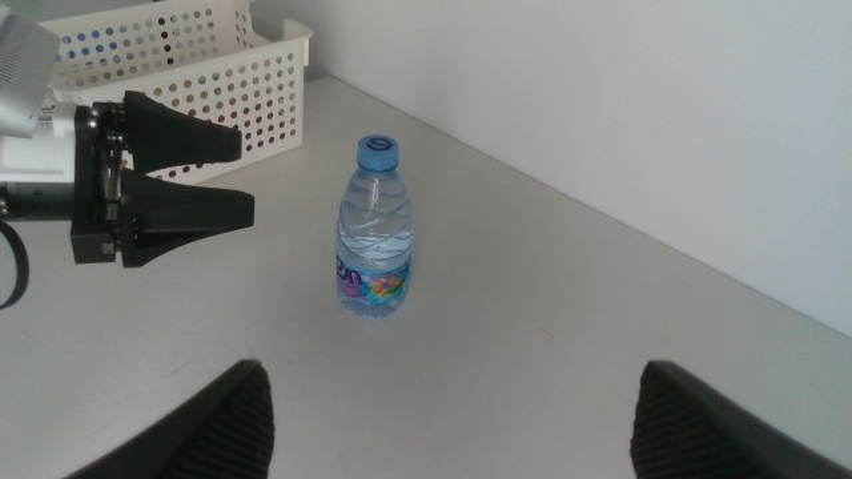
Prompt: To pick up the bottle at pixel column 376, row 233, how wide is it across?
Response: around 2.3 inches

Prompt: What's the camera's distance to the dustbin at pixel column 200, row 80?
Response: around 23.1 inches

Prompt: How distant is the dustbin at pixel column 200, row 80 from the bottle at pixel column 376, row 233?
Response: around 10.4 inches

